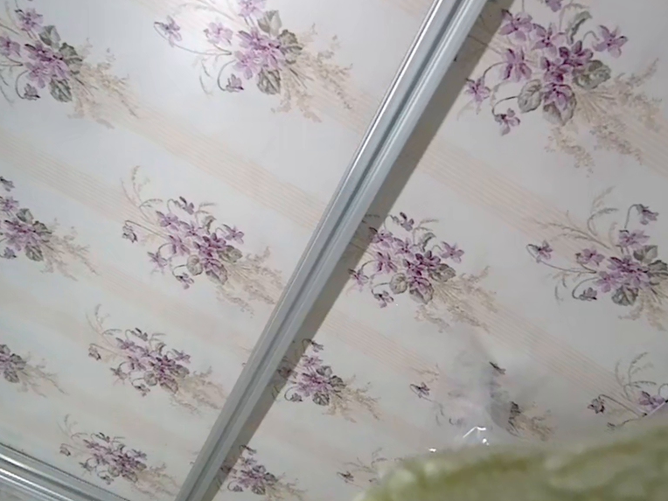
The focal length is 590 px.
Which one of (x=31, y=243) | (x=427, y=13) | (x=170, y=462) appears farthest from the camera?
(x=170, y=462)

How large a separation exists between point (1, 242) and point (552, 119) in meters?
0.628

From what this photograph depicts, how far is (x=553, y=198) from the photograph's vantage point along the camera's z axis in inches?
20.73

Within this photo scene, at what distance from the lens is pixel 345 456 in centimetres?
80.2

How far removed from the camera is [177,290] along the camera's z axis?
27.56 inches

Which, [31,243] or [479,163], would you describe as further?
[31,243]

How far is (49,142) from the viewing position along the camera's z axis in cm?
62.6

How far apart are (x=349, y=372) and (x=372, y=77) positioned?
34.3 centimetres

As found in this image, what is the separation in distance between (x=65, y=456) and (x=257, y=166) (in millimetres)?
617

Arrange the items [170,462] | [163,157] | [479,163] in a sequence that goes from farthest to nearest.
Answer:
[170,462], [163,157], [479,163]

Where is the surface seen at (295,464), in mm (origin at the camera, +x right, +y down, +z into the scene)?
(-52, 282, 835)

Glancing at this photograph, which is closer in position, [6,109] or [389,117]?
[389,117]

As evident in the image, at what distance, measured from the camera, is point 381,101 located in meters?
0.512

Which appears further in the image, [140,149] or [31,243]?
[31,243]

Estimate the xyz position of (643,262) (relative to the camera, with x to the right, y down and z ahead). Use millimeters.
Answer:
(293, 11, 538)

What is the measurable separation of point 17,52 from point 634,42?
0.548 meters

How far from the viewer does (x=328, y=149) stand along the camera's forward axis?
55.3cm

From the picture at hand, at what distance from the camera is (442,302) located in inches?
24.49

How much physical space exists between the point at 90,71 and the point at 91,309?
11.72 inches

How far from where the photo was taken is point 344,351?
27.33 inches

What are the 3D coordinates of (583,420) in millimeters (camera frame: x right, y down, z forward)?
(290, 184, 664)

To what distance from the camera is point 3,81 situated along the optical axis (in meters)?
0.597

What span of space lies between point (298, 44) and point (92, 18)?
19.1 centimetres
